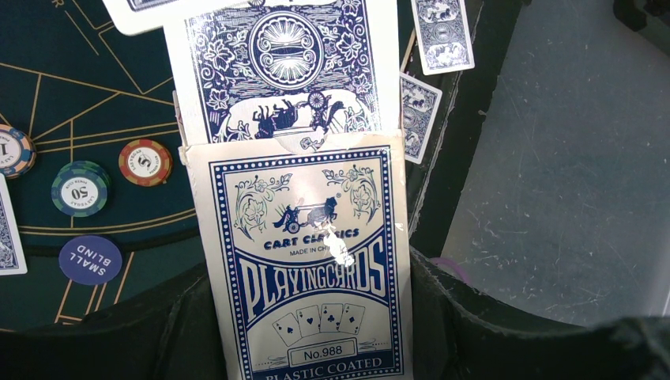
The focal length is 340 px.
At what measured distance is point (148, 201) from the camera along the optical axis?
30.7 cm

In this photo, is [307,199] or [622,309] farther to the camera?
[622,309]

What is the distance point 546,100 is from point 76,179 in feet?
1.666

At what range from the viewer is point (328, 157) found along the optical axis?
0.333ft

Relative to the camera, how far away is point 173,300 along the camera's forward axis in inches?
3.21

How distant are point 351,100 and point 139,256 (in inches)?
11.46

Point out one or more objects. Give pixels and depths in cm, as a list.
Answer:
- teal chip (80, 188): 27.7 cm
- fanned cards (284, 72): 9.6 cm
- small blind chip (90, 260): 29.2 cm
- card box (310, 276): 10.2 cm
- orange chip (144, 161): 29.2 cm

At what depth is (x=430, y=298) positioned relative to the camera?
9.3cm

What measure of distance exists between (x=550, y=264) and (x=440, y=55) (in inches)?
11.89

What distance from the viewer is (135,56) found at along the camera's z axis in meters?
0.297

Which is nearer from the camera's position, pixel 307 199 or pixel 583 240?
pixel 307 199

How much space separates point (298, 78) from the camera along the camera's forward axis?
0.097 m

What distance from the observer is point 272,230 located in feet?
0.327

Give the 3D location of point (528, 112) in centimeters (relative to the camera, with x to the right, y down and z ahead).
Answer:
(23.1, -9.8, 41.5)

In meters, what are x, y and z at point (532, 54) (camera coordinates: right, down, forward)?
(0.235, -0.169, 0.411)

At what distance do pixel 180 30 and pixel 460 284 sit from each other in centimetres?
10.3

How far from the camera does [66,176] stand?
0.274 metres
